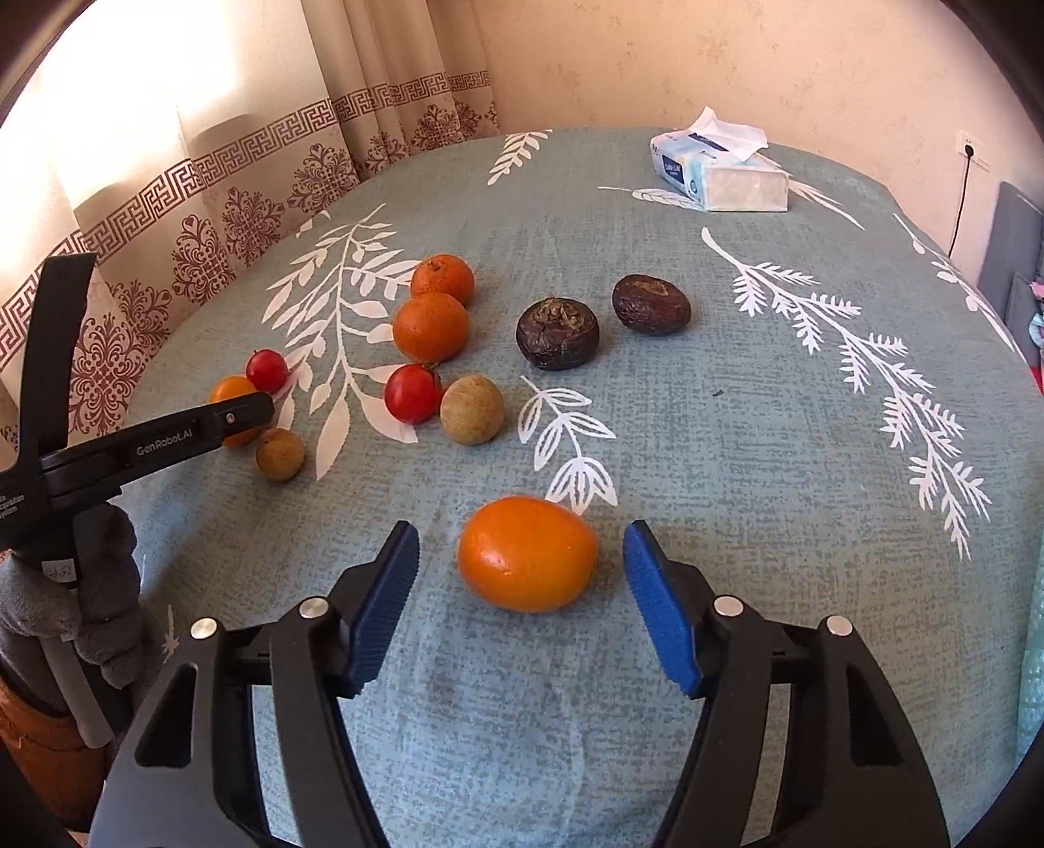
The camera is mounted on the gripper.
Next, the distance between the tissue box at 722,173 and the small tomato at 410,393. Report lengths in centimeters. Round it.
30

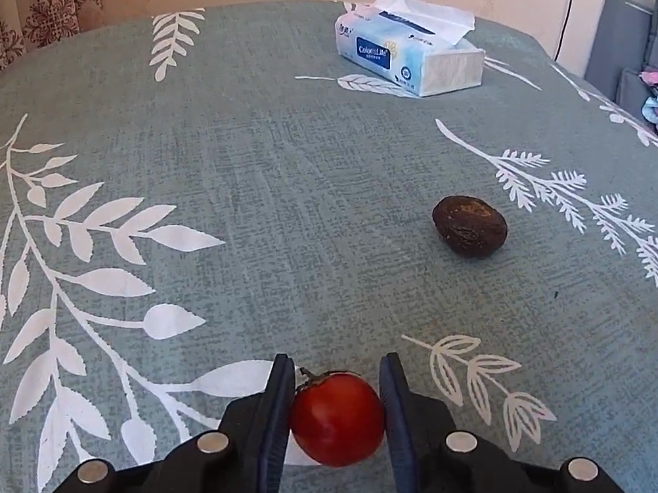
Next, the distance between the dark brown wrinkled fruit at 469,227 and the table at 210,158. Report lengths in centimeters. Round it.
16

